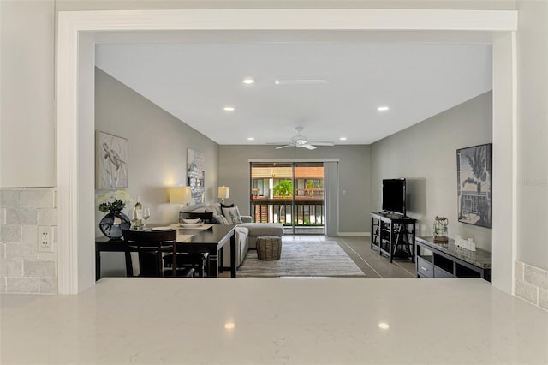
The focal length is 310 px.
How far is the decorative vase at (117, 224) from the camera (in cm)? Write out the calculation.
Endpoints: (98, 225), (131, 225)
Real size: about 28.7 cm
Apparent size = 131 - 98 = 33 px
Depth = focal length * real size / apparent size = 310 * 28.7 / 33 = 269.6 cm
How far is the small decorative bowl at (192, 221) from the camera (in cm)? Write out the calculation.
Endpoints: (182, 221), (200, 221)
Real size: about 24.6 cm
Apparent size = 200 - 182 = 18 px
Depth = focal length * real size / apparent size = 310 * 24.6 / 18 = 423.7 cm
